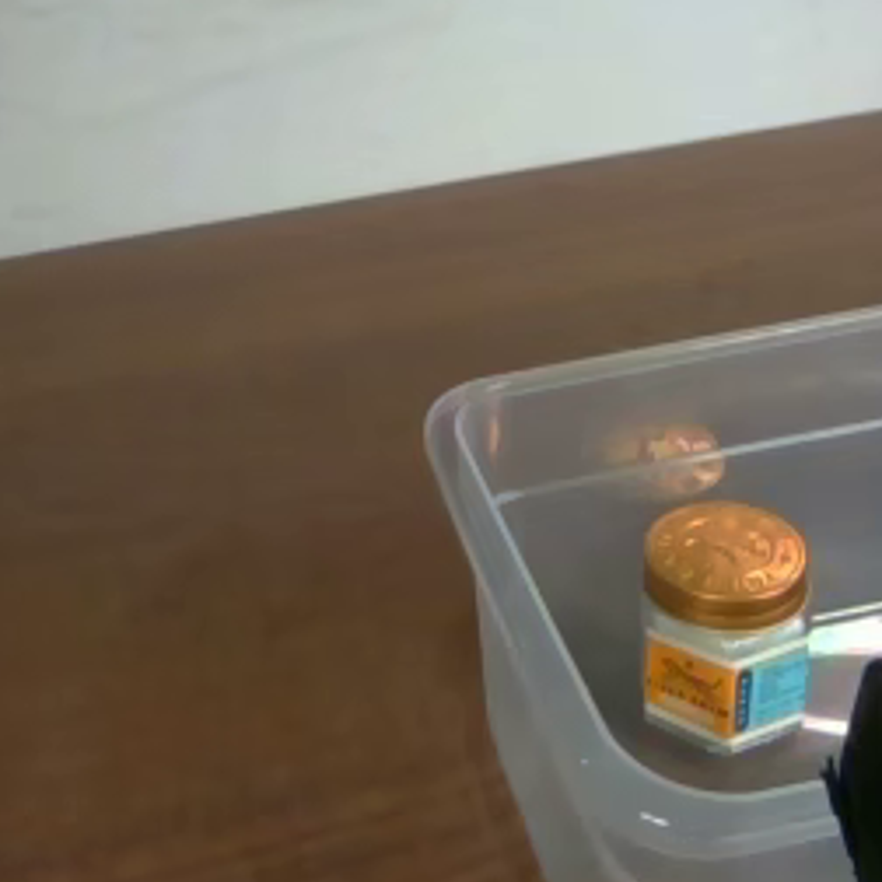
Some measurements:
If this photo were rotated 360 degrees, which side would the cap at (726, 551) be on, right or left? Right.
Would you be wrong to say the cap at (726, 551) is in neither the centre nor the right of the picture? Yes.
